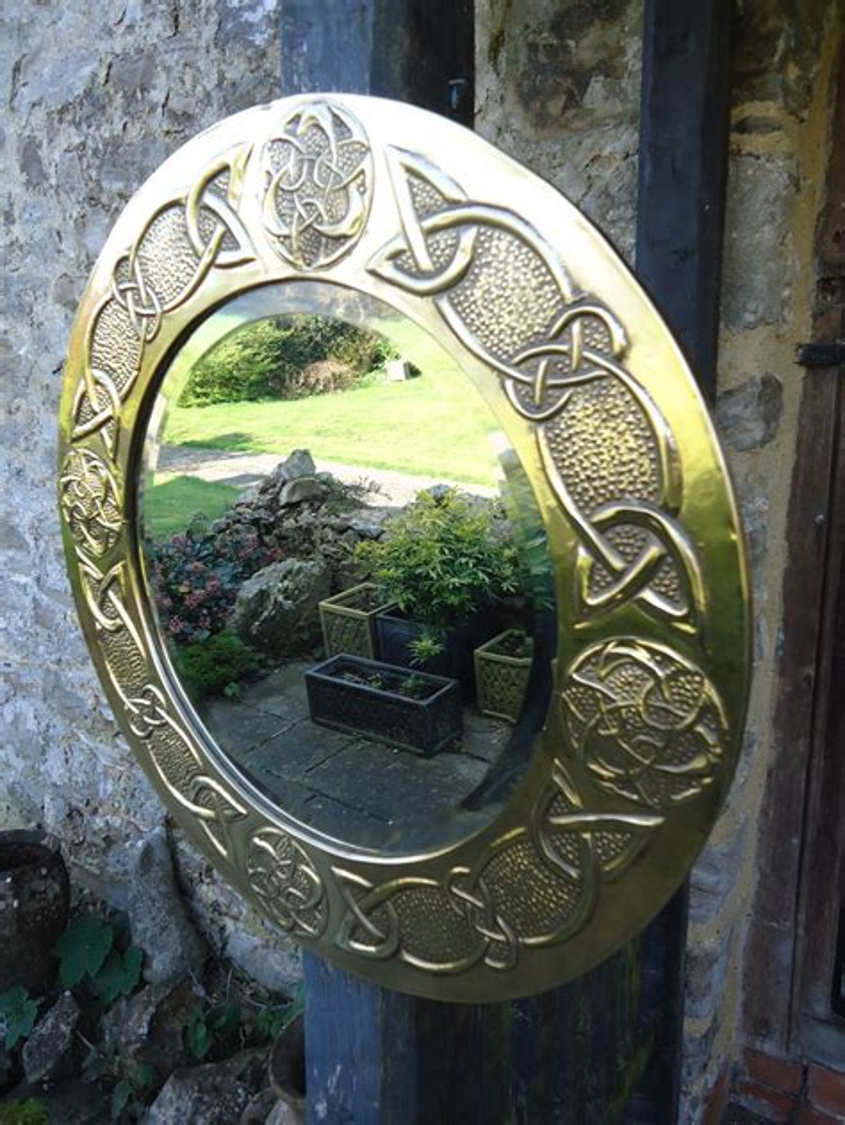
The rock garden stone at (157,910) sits 212 centimeters from the camera.
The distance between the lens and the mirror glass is 92 centimeters.
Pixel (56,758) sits 233 centimeters from the camera.
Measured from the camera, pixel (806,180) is 129 centimeters away.
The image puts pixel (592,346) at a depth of 74 centimeters.
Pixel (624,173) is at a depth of 133 centimeters.
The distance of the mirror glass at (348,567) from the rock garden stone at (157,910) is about 134 centimeters.
